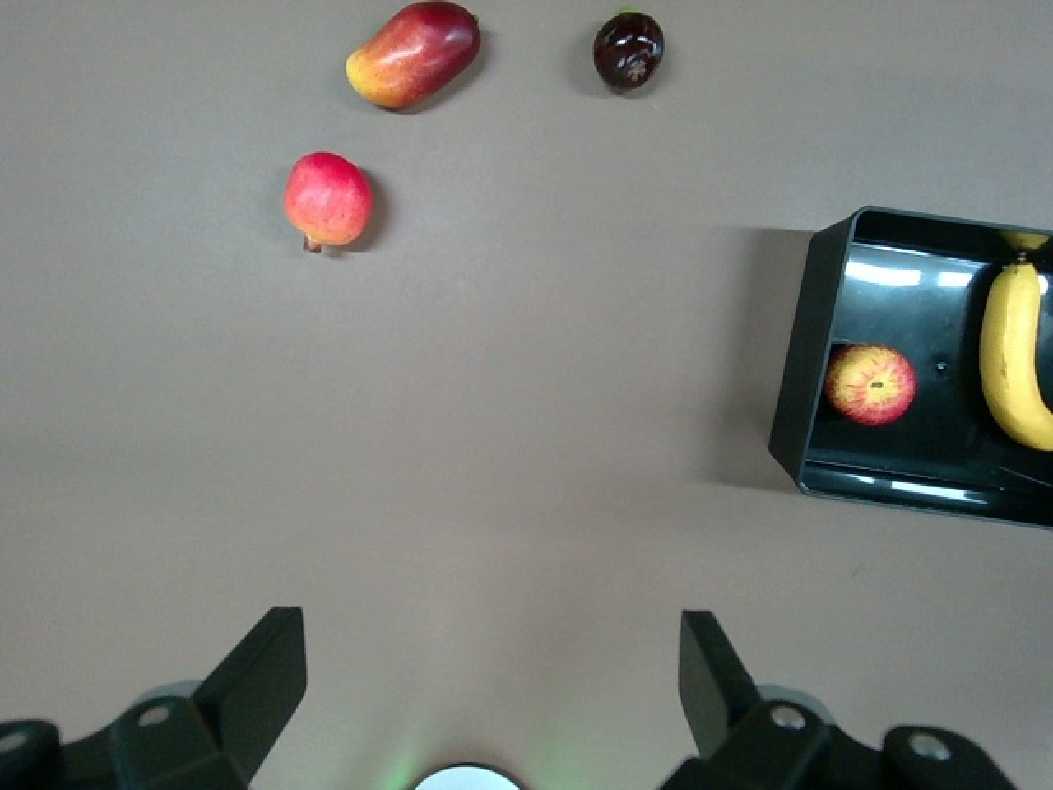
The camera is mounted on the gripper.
2 in of clearance, enough for the uniformly red round fruit at (326, 190)? (yes/no)
no

